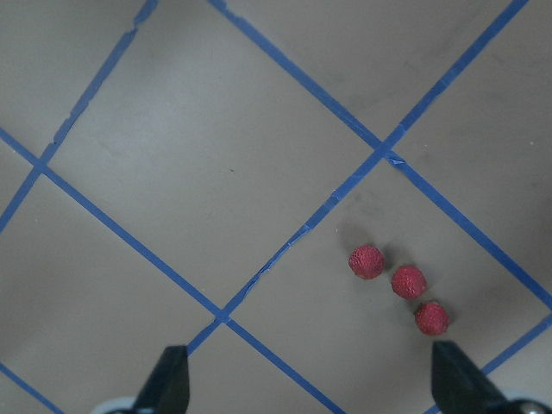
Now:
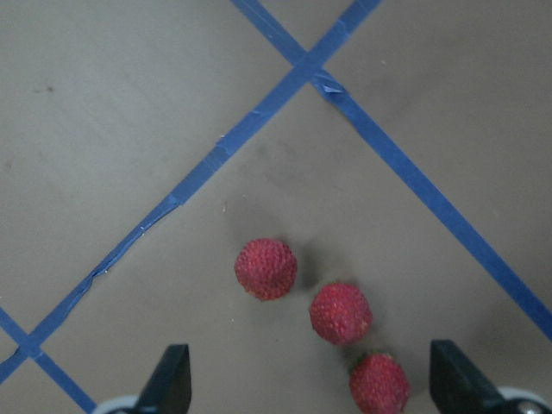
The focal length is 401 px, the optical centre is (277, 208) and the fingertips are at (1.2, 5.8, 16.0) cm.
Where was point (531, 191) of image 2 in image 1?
[513, 208]
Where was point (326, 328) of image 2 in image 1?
[403, 291]
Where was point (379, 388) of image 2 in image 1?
[433, 319]
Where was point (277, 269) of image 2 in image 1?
[376, 263]
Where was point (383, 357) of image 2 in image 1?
[433, 303]
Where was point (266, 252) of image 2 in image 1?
[369, 254]
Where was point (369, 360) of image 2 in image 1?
[425, 305]
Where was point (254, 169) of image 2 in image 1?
[353, 207]
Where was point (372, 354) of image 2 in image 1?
[426, 302]
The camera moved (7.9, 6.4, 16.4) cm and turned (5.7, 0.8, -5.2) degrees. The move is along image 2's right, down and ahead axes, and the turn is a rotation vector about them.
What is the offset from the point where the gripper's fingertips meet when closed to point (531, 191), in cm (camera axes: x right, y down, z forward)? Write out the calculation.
In image 1: (513, 208)
Lens distortion: small
Without the rotation = (513, 208) rotated by (-5.7, -0.8, 5.2) degrees = (505, 269)
Parallax in y = 269 - 191 = 78 px
Pixels from centre = 269 - 208 = 61 px
Depth = (focal length * move down - pixels from centre * move ahead) / parallax = (401 * 6.4 - 61 * 16.4) / 78 = (2566.4 - 1000.4) / 78 = 1566 / 78 = 20.1 cm
Right of the camera = (x - centre x) * depth / focal length = (531 - 277) * 20.1 / 401 = 12.7 cm
Down from the camera = (y - centre y) * depth / focal length = (191 - 208) * 20.1 / 401 = -0.9 cm
From the fingertips = (right, down, depth) - fingertips = (12.7, -0.9, 20.1) - (1.2, 5.8, 16.0) = (11.5, -6.7, 4.1) cm
Would the fingertips close on that exact spot? no
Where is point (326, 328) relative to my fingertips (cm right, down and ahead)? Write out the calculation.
In image 1: (403, 291)
Lens distortion: small
Without the rotation = (403, 291) rotated by (-5.7, -0.8, 5.2) degrees = (390, 344)
Parallax in x = 390 - 326 = 64 px
Pixels from centre = 390 - 277 = 113 px
Depth = (focal length * move right - pixels from centre * move ahead) / parallax = (401 * 7.9 - 113 * 16.4) / 64 = (3167.9 - 1853.2) / 64 = 1314.7 / 64 = 20.5 cm
Right of the camera = (x - centre x) * depth / focal length = (326 - 277) * 20.5 / 401 = 2.5 cm
Down from the camera = (y - centre y) * depth / focal length = (328 - 208) * 20.5 / 401 = 6.1 cm
From the fingertips = (right, down, depth) - fingertips = (2.5, 6.1, 20.5) - (1.2, 5.8, 16.0) = (1.3, 0.3, 4.5) cm
Would the fingertips close on that exact spot? no
